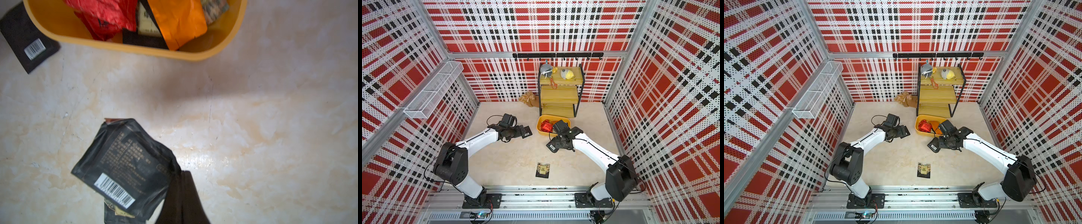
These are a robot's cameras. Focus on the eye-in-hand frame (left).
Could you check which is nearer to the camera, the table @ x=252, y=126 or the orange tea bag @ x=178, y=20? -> the orange tea bag
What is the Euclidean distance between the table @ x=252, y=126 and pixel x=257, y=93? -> 0.050 meters
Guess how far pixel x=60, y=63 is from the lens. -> 0.218 meters
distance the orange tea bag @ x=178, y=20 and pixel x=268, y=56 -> 0.142 meters
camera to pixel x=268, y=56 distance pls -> 0.188 meters
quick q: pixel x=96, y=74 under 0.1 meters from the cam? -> no
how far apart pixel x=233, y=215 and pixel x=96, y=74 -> 0.326 meters
